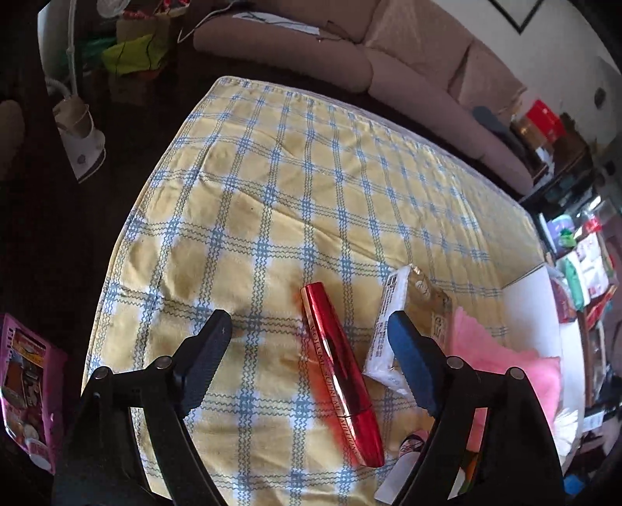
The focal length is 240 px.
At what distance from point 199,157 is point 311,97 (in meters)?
0.19

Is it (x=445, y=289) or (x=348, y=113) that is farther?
(x=348, y=113)

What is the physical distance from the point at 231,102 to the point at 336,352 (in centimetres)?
24.8

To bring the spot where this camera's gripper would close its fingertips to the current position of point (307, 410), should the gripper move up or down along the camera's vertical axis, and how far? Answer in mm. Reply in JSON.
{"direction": "down", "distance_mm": 49}

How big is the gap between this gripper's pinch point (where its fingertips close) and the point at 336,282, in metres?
0.03

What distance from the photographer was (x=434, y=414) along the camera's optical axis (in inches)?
2.37

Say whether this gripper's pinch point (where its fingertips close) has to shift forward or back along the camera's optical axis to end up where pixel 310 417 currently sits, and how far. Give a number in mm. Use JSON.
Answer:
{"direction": "back", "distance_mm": 26}

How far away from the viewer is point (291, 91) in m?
0.26

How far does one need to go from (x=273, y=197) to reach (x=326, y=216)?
4.1 cm

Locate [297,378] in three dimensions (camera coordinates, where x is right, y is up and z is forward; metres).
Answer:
(-0.006, -0.066, 0.113)

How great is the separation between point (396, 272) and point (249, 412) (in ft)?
0.40

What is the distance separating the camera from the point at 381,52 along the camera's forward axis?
0.80m

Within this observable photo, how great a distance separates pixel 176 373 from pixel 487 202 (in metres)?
0.47

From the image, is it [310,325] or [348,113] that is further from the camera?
[348,113]

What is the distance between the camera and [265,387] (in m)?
0.11

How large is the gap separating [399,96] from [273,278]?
2.760 ft

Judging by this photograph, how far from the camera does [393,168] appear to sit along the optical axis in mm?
247

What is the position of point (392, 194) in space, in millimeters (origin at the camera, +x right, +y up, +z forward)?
(81, 55, 221)

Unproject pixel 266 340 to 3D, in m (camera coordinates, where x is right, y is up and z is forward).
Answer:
(-0.022, -0.046, 0.117)

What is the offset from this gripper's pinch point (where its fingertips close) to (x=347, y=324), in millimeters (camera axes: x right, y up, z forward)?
(23, -10, 9)

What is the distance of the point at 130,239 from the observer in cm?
11.5

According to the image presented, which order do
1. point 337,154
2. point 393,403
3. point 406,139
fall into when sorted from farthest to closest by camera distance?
point 406,139 > point 337,154 > point 393,403

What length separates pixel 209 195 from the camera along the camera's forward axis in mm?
146

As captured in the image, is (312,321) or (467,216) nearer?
(312,321)

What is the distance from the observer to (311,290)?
127 mm

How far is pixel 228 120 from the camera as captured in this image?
0.19 metres

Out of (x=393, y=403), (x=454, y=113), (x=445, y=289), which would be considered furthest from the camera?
(x=454, y=113)
